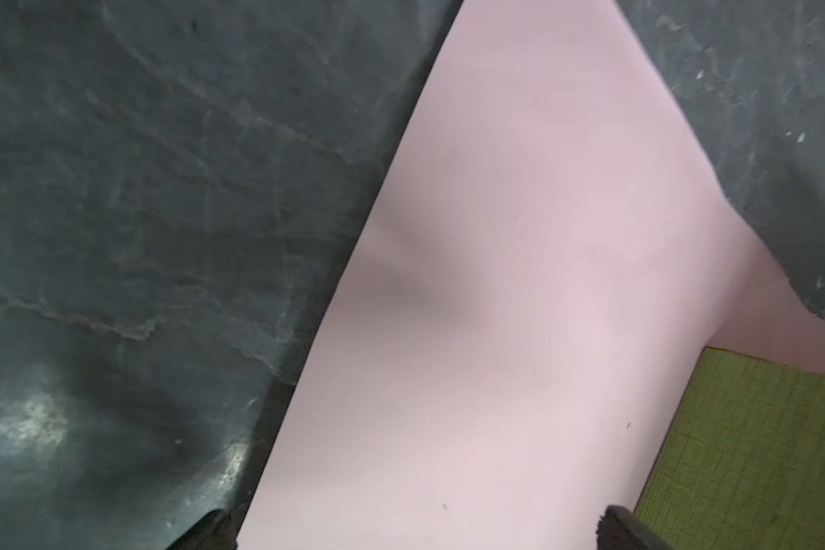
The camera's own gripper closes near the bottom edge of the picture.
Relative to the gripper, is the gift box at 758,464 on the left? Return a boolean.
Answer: false
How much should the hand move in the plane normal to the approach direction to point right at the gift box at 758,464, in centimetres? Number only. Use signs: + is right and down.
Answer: [15.6, 5.1]
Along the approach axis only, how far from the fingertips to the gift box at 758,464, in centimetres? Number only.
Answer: 6.7
